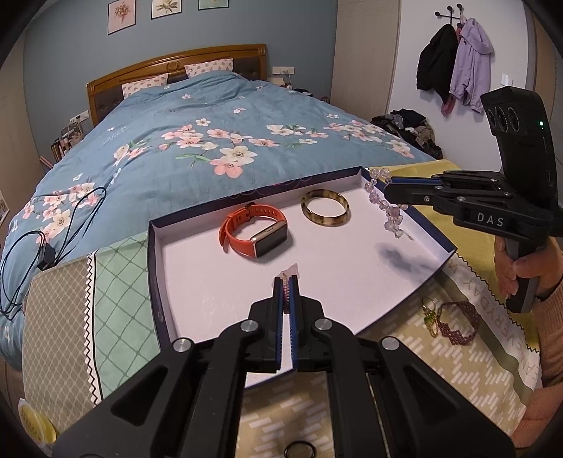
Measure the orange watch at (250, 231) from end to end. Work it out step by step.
Actual size ~ 6.7 cm
Edges: (229, 244), (283, 214)
Apparent size = sqrt((283 - 229)**2 + (244 - 214)**2) = 62 px
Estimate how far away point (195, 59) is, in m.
1.41
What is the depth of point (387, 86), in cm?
152.4
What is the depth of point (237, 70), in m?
1.60
